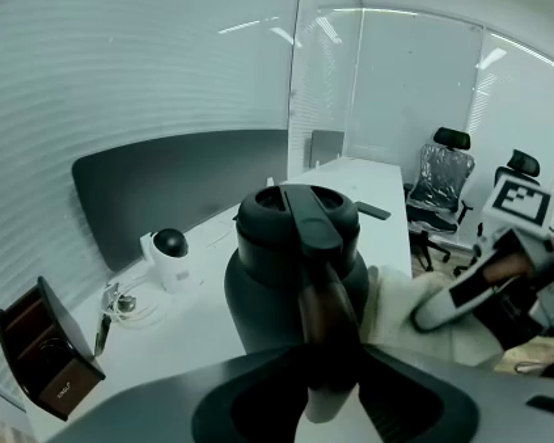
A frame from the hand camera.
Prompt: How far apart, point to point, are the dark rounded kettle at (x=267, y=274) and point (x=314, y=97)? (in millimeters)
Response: Somewhere around 1274 millimeters.

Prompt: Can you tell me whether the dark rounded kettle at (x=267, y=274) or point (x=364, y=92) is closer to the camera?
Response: The closer one is the dark rounded kettle at (x=267, y=274).

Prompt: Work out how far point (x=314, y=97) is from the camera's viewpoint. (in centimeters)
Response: Depth: 110.8 centimeters.

